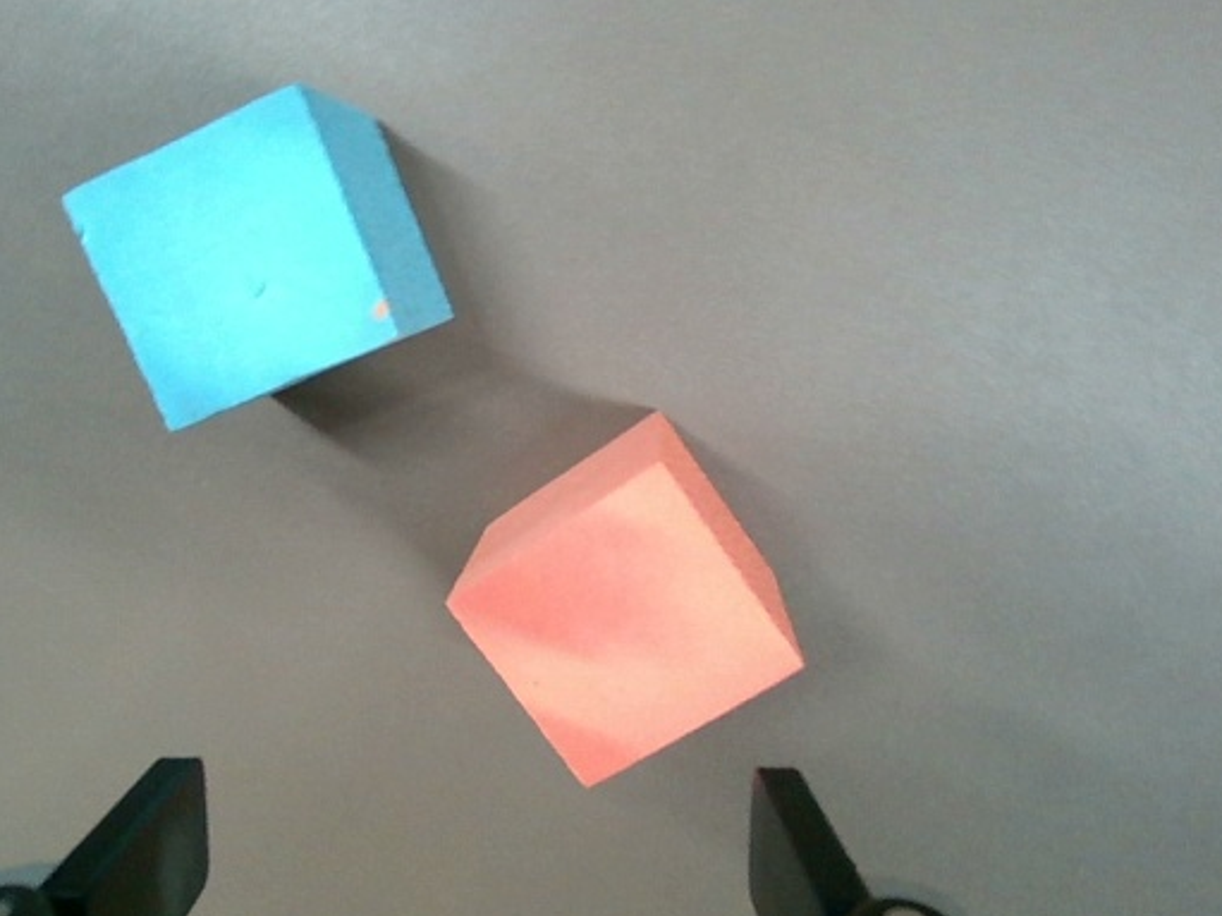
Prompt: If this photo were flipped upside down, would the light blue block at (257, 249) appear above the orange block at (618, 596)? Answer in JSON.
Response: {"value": "no"}

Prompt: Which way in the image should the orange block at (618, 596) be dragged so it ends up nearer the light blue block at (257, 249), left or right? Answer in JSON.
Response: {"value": "left"}

